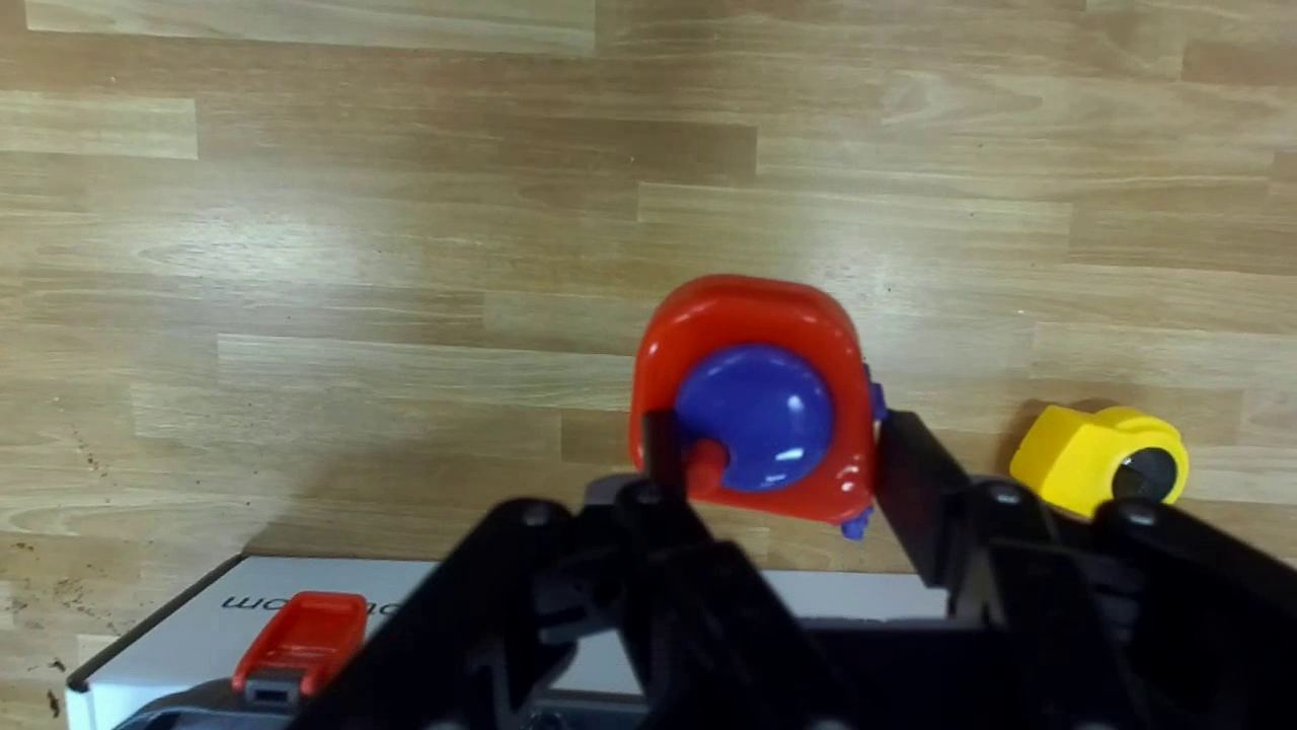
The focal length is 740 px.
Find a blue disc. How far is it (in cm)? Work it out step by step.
Location: (754, 404)
Edges: (709, 356), (808, 473)
Apparent span = √((808 - 709)² + (473 - 356)²) = 153 px
Physical span ≈ 3.3 cm
Depth = focal length · physical span / apparent span = 740 · 3.3 / 153 = 16.0 cm
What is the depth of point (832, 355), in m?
0.16
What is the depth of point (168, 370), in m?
0.36
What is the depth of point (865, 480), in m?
0.17
